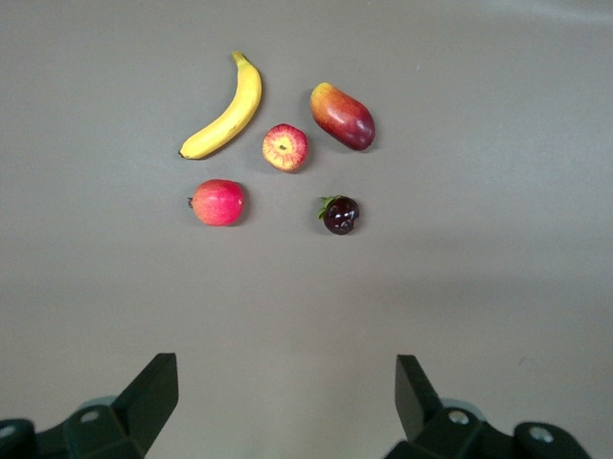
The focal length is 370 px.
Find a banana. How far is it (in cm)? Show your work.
Pixel: (212, 138)
Edge pixels: (203, 157), (253, 65)
Span in pixels = sqrt((253 - 203)^2 + (157 - 65)^2) = 105 px
Real span: about 16.5 cm
Distance from the camera = focal length * real span / span in pixels = 370 * 16.5 / 105 = 58.1 cm
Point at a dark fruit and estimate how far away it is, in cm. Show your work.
Pixel: (339, 212)
Edge pixels: (319, 215), (358, 215)
Span in pixels = 358 - 319 = 39 px
Real span: about 6.3 cm
Distance from the camera = focal length * real span / span in pixels = 370 * 6.3 / 39 = 59.8 cm
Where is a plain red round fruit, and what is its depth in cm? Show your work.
Pixel: (217, 200)
Edge pixels: (190, 202), (243, 202)
Span in pixels = 243 - 190 = 53 px
Real span: about 8.2 cm
Distance from the camera = focal length * real span / span in pixels = 370 * 8.2 / 53 = 57.2 cm
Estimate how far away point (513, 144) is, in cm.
60.0
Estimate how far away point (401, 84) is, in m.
0.598
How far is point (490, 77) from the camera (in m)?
0.591
